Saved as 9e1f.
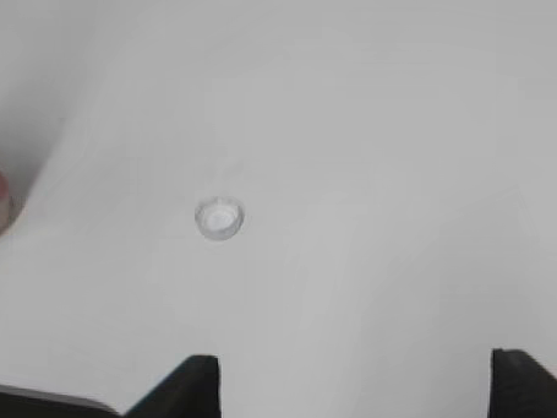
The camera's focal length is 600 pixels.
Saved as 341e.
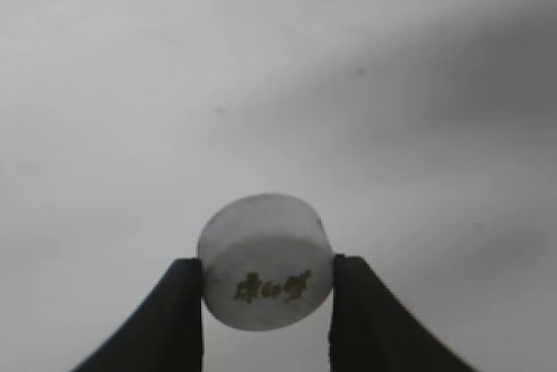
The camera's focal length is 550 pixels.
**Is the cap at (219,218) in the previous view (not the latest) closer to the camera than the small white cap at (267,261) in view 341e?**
Nope.

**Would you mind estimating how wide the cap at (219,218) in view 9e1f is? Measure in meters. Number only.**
0.031

